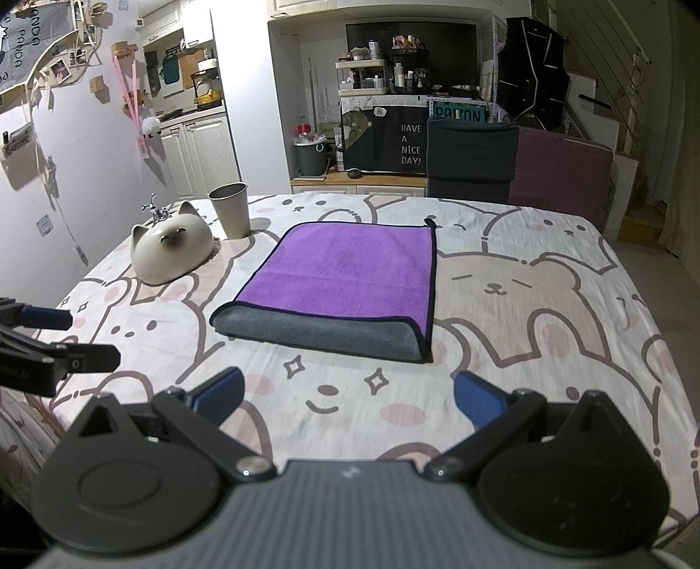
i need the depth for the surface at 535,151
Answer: It's about 5.1 ft away.
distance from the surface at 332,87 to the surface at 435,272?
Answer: Roughly 7.7 ft in a straight line.
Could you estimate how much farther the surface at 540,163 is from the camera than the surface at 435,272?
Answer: That's about 3.5 ft.
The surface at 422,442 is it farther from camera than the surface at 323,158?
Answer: no
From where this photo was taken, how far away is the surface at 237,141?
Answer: I'd say 7.1 ft.
